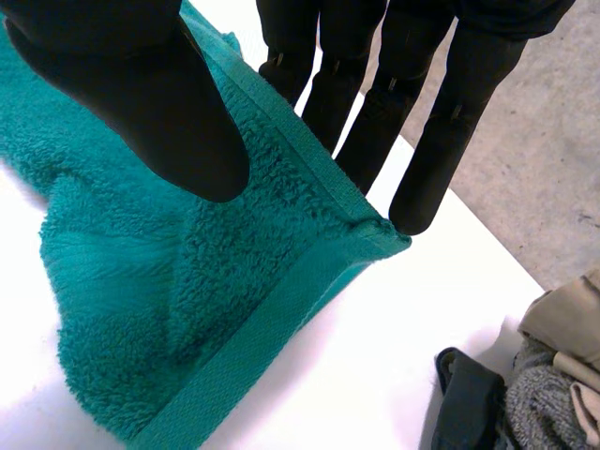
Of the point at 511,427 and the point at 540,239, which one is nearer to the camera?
the point at 511,427

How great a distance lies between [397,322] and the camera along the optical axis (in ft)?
0.931

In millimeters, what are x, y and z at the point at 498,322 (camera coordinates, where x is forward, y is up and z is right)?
(378, -104, 208)

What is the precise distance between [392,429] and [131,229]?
18.6 centimetres

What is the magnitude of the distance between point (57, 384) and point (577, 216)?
2.033 feet

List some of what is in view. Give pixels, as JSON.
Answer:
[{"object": "cloth", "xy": [188, 282]}]

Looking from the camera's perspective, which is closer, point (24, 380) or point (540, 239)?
point (24, 380)

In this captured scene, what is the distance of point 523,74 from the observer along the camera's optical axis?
1.726 ft

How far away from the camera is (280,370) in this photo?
0.656 feet

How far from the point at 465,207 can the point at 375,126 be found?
51.2 centimetres

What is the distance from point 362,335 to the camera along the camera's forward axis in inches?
9.96

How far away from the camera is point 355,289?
0.916 feet

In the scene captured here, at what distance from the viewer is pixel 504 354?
1.132ft

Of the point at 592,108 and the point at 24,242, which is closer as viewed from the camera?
the point at 24,242

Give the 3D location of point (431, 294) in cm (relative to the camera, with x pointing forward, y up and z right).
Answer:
(33.9, -6.7, 12.4)

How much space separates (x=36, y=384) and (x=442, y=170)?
0.169 meters

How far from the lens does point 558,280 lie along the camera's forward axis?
21.42 inches

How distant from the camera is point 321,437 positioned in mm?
189
